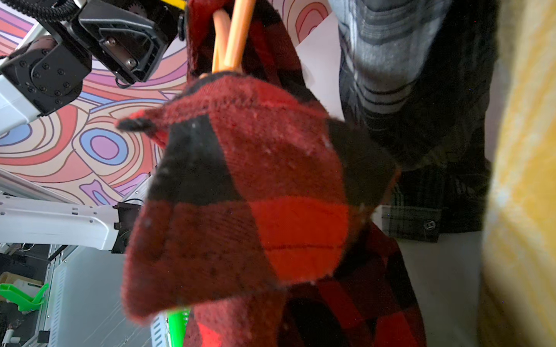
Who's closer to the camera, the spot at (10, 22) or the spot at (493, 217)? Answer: spot at (493, 217)
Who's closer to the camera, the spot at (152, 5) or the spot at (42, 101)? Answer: spot at (152, 5)
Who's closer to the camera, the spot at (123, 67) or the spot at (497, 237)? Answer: spot at (497, 237)
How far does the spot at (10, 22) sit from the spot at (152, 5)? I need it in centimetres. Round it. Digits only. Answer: 48
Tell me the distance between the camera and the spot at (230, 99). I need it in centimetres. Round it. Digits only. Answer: 7
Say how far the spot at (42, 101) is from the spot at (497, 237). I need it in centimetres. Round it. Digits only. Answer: 41
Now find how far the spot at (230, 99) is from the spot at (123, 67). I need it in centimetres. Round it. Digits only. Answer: 25
